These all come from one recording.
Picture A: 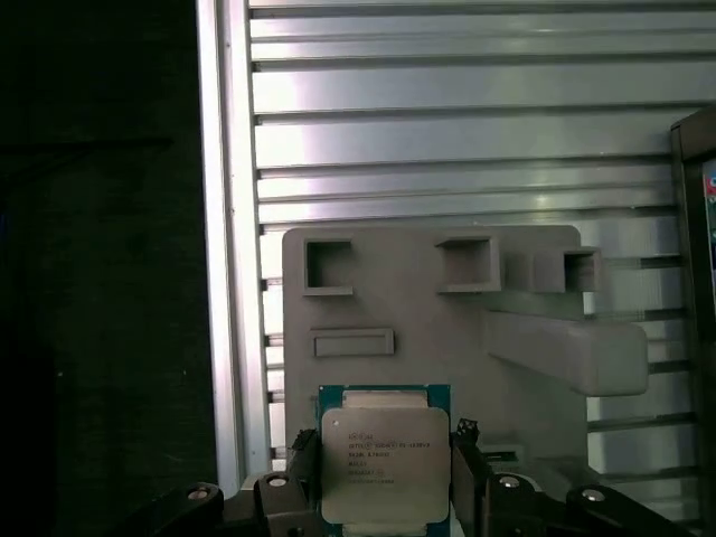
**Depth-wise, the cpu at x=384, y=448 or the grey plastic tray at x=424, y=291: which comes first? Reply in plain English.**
That would be the cpu.

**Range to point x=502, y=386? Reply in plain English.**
Looks like 31.8 centimetres.

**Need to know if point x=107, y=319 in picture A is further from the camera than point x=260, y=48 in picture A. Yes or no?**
yes

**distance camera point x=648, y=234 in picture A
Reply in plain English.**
Looks like 33.4 centimetres.

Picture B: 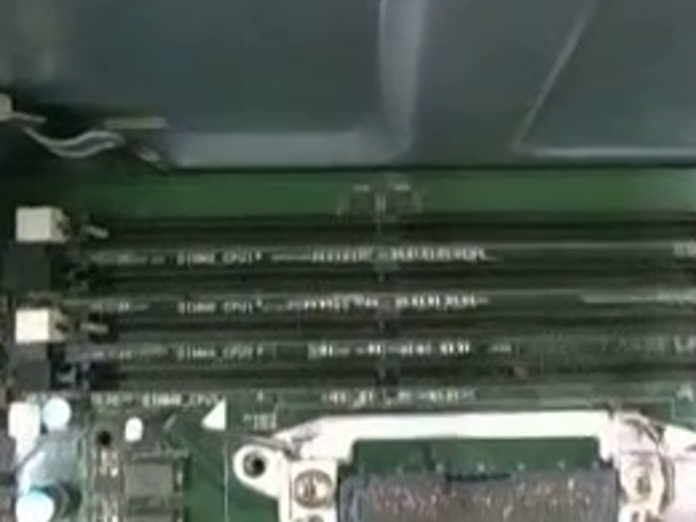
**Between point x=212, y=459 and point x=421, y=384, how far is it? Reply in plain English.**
~4.7 centimetres

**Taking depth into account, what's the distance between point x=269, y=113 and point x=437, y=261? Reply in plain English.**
That's roughly 5.3 centimetres.

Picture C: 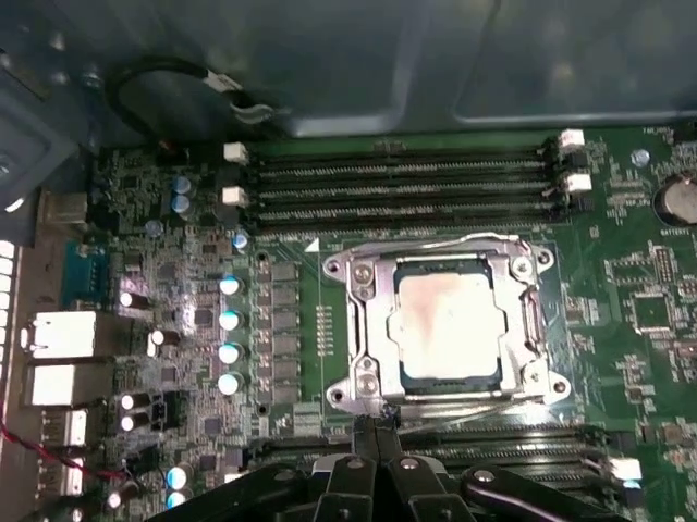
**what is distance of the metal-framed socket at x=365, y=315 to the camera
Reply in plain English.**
I'd say 18.7 centimetres.

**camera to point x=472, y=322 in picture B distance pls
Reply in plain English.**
22.7 centimetres or so.

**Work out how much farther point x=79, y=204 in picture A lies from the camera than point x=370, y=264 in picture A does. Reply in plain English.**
80.3 centimetres.

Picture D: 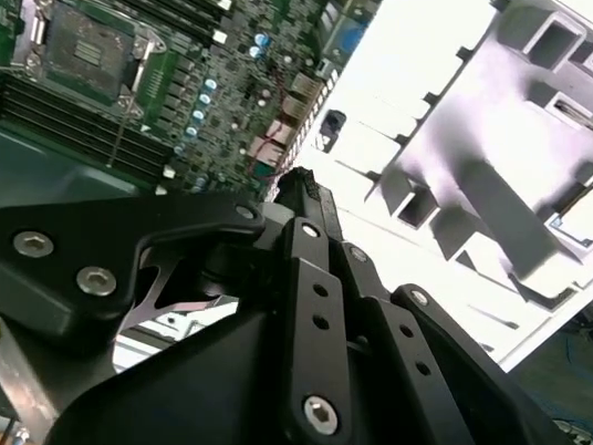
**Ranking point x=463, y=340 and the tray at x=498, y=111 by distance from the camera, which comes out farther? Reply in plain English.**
The tray at x=498, y=111 is the more distant one.

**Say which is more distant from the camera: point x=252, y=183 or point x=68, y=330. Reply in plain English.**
Probably point x=252, y=183.

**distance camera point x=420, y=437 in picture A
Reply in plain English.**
Depth: 14.7 centimetres.

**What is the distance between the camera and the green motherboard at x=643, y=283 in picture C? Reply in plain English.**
The depth is 19.3 centimetres.

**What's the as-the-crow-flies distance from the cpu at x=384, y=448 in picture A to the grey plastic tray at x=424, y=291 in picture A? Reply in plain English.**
It comes to 18.0 centimetres.

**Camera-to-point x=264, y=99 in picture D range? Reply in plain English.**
About 33.8 centimetres.

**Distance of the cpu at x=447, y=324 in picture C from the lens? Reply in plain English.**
The cpu at x=447, y=324 in picture C sits about 18.3 centimetres away.

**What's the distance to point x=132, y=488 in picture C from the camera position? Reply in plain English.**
Approximately 17.7 centimetres.

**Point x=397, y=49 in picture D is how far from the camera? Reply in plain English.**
Around 34.0 centimetres.

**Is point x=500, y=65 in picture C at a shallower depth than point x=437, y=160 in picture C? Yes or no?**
yes

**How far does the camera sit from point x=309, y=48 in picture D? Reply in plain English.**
It's roughly 32.0 centimetres from the lens.

